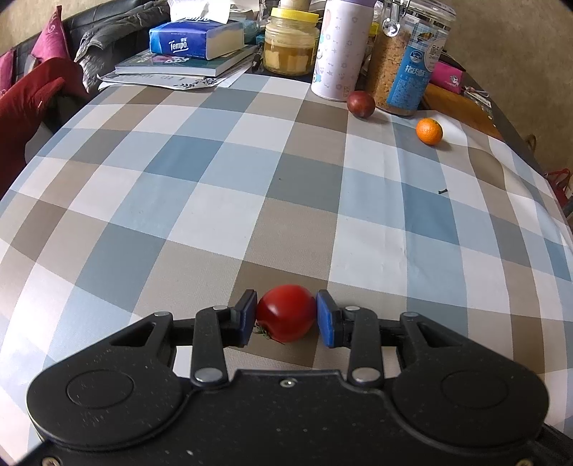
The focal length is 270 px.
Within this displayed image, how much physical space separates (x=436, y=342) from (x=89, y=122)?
439 millimetres

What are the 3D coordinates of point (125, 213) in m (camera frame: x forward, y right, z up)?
(0.201, -0.141, 0.018)

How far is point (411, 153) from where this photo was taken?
29.1 cm

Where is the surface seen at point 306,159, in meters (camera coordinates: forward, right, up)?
(0.260, 0.018, 0.074)

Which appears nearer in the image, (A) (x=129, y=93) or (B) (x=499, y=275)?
(B) (x=499, y=275)

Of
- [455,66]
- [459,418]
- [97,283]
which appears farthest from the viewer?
[455,66]

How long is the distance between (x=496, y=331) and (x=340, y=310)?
182 mm

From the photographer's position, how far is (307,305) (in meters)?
0.142

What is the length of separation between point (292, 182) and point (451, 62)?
3.197 ft

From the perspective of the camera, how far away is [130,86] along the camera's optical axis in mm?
340

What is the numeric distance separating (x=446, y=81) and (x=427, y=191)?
0.382 meters

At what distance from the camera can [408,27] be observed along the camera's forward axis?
230 mm

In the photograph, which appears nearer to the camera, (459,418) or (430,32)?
(459,418)

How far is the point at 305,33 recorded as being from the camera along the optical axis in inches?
12.43

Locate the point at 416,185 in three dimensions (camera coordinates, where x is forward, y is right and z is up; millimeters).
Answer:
(258, 136, 51)

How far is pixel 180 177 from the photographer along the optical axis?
0.754ft

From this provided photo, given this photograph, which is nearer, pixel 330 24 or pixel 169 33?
pixel 330 24

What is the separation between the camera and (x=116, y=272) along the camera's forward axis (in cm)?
17.1

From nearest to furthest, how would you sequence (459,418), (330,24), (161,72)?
(459,418) → (330,24) → (161,72)

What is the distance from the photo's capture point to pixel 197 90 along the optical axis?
1.079 ft

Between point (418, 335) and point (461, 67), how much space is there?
1.093 metres

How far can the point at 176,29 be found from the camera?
32.8 centimetres

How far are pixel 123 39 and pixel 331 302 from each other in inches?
30.10
